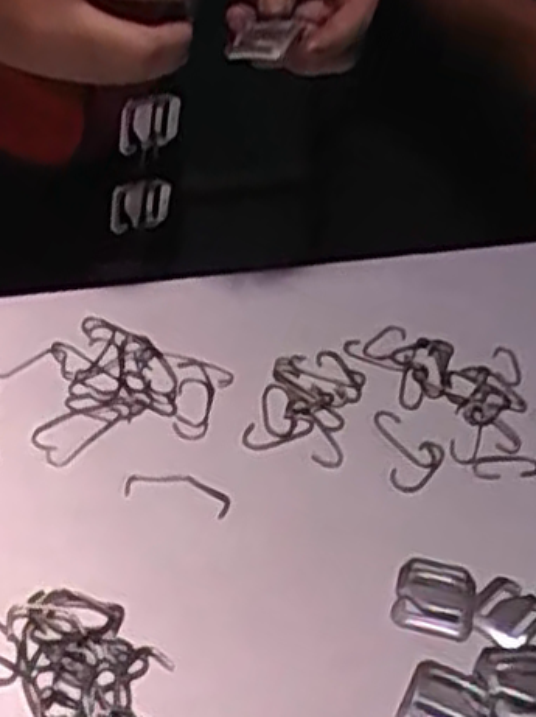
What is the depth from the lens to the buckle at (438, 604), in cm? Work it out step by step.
Opposite edges: (395, 588), (475, 606)
Physical span parallel to the image plane ≈ 3.3 cm
Span in the image = √((475 − 395)² + (606 − 588)²) = 82 px
Focal length ≈ 1040 px
Distance from the camera = focal length × physical span ÷ span in the image = 1040 × 3.3 ÷ 82 = 41.9 cm
